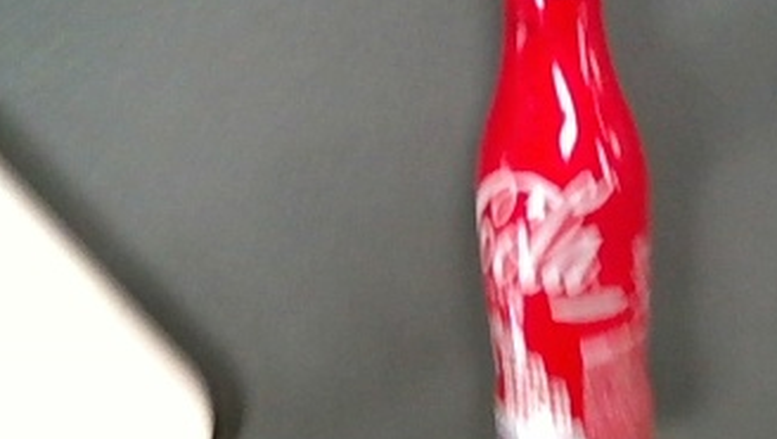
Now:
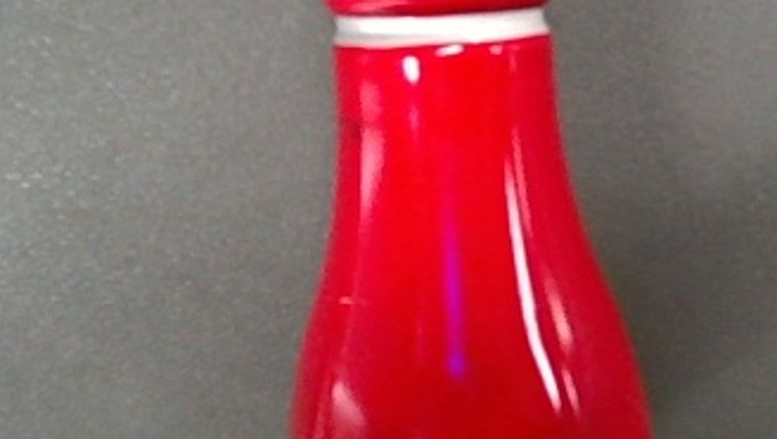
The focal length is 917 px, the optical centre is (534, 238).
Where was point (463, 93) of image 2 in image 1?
[562, 9]
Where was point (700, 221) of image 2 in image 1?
[657, 77]
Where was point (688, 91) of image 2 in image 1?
[655, 14]
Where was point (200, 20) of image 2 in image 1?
out of view
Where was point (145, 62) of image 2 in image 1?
out of view
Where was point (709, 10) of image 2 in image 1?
out of view
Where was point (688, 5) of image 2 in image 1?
out of view
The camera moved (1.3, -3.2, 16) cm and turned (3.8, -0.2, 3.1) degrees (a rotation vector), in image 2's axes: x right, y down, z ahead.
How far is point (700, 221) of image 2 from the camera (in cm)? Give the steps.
In image 1: (657, 77)
Lens distortion: small
Corrected for the turn = (657, 77) rotated by (-3.8, 0.2, -3.1) degrees = (652, 133)
Shift in y = 133 - 221 = -88 px
Pixels from centre = 133 - 238 = -105 px
Depth = (focal length * move down - pixels from centre * move ahead) / shift = (917 * (-3.2) - (-105) * 16) / (-88) = (-2934.4 - (-1680)) / (-88) = -1254.4 / (-88) = 14.3 cm
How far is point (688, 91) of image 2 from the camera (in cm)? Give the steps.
In image 1: (655, 14)
Lens distortion: small
Corrected for the turn = (655, 14) rotated by (-3.8, 0.2, -3.1) degrees = (646, 71)
Shift in x = 646 - 688 = -42 px
Pixels from centre = 646 - 534 = 112 px
Depth = (focal length * move right - pixels from centre * move ahead) / shift = (917 * 1.3 - 112 * 16) / (-42) = (1192.1 - 1792) / (-42) = -599.9 / (-42) = 14.3 cm
